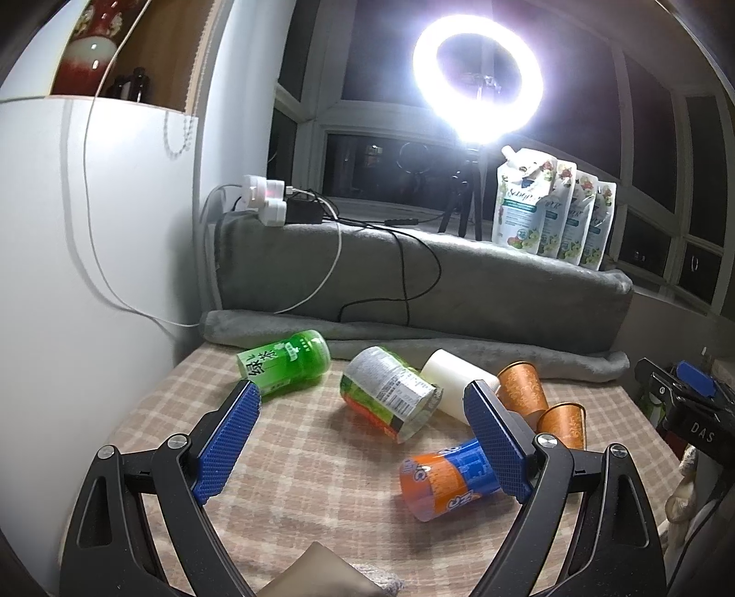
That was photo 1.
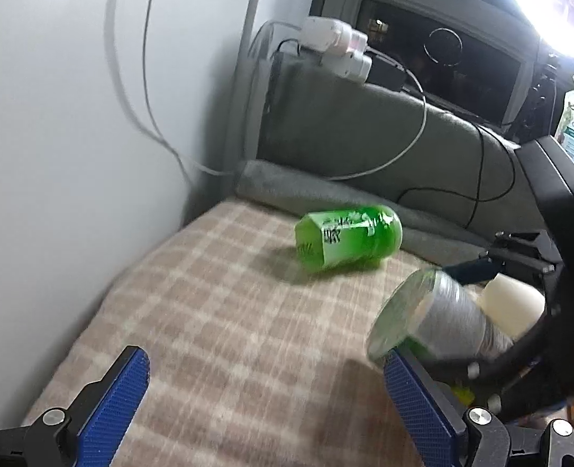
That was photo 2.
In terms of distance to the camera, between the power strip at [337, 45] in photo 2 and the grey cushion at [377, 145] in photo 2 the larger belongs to the grey cushion.
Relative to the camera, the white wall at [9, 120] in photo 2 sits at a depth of 141 millimeters.
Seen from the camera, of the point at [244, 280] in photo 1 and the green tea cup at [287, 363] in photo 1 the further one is the point at [244, 280] in photo 1.
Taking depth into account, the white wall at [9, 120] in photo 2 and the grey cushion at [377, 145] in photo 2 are 416 millimeters apart.
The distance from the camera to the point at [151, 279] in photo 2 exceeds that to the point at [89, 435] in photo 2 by 229 millimeters.
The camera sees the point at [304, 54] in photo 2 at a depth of 425 millimeters.
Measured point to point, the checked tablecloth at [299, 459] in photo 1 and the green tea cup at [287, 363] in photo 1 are 123 millimeters apart.
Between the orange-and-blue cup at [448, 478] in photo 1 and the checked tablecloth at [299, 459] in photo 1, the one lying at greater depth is the checked tablecloth.
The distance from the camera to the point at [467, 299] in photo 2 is 186 millimeters.
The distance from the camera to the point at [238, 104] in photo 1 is 441 millimeters.
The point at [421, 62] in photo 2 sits 999 millimeters from the camera.
